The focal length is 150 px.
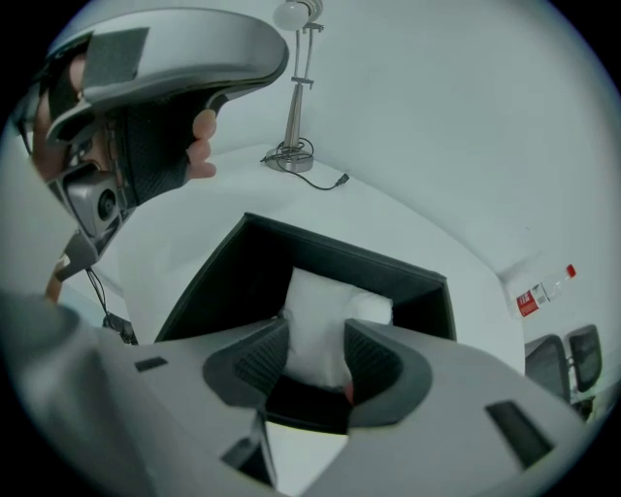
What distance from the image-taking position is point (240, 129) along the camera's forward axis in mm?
455

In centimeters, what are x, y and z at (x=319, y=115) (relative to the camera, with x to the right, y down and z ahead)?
(2.4, -44.4, 39.8)

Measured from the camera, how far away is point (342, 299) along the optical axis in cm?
12.0

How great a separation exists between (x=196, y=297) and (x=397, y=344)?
0.12 meters

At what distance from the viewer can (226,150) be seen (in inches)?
18.68

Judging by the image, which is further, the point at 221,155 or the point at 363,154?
the point at 221,155

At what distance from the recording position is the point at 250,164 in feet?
1.32

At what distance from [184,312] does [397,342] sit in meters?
0.12

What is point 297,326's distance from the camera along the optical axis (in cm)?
11.0

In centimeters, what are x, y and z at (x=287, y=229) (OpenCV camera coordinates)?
(-2.0, -1.4, 11.5)

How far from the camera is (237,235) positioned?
10.7 centimetres

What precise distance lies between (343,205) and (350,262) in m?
0.23

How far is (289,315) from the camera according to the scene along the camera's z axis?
0.373 feet

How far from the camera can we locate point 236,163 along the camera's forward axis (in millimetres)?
400

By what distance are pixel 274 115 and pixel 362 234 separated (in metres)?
0.64

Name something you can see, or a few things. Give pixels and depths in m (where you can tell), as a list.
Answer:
- plastic bottle (543, 292)
- tissues (325, 306): 0.117 m
- box (229, 282): 0.112 m

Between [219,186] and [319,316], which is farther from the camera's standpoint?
[219,186]

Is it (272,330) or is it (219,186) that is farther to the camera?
(219,186)
